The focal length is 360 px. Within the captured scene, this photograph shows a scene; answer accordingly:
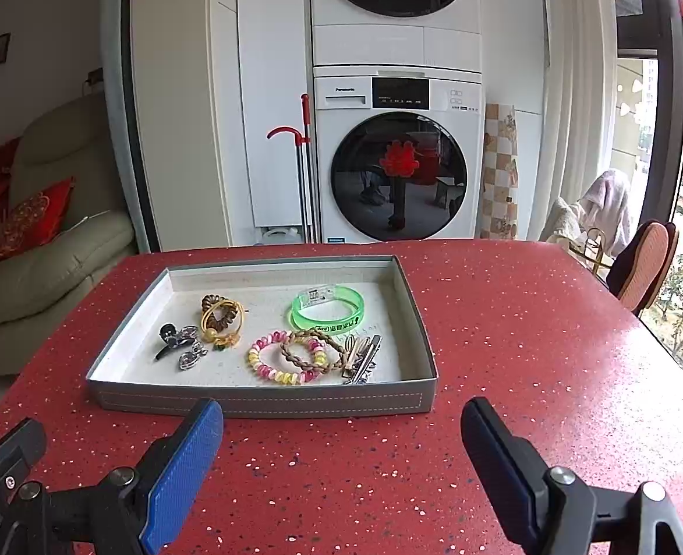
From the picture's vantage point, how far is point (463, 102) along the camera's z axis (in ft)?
3.667

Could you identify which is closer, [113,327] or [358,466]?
[358,466]

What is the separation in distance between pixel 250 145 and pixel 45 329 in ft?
3.143

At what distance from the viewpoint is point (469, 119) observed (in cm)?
114.7

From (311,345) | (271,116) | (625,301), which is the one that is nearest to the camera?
(311,345)

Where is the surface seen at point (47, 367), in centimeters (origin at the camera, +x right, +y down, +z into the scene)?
(-34.6, 9.7, 30.5)

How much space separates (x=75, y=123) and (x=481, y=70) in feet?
5.532

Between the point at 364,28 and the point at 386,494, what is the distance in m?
1.280

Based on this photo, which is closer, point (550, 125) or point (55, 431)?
point (55, 431)

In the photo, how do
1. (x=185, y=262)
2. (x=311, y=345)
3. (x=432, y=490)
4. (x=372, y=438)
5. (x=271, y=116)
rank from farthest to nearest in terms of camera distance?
(x=271, y=116)
(x=185, y=262)
(x=311, y=345)
(x=372, y=438)
(x=432, y=490)

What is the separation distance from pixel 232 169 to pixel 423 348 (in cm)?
100.1

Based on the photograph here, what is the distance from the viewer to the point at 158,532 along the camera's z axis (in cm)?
5.6

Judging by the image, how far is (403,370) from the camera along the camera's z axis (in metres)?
0.297

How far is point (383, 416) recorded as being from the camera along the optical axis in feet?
0.846

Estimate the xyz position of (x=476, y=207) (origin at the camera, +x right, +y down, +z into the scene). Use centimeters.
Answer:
(52.3, -28.1, 131.0)

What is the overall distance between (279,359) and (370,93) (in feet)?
3.552

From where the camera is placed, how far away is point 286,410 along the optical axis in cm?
25.2

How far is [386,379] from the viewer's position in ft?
0.946

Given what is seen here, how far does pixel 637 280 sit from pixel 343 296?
2.366ft

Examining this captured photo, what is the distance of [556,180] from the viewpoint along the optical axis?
106.0cm

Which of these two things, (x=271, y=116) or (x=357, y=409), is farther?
(x=271, y=116)

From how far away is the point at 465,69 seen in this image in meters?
1.055

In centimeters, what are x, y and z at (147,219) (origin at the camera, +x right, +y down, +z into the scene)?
(-64.8, -20.7, 106.9)
